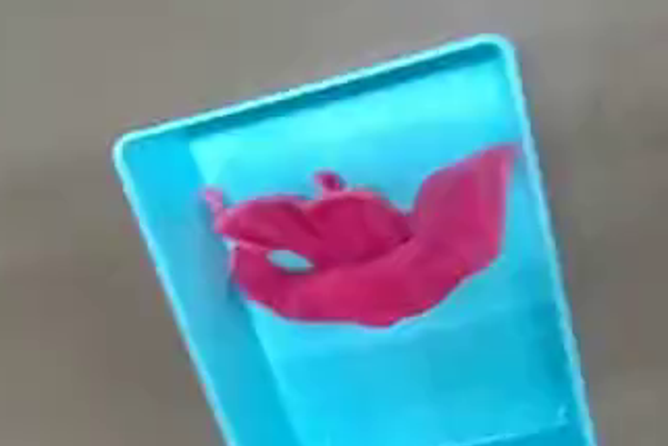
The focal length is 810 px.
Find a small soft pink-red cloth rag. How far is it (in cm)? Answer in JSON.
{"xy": [386, 265], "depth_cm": 55.3}
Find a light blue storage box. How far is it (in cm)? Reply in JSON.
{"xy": [435, 426], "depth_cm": 65.1}
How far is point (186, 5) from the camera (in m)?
0.537
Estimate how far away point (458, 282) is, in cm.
56.2
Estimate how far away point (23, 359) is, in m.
0.651
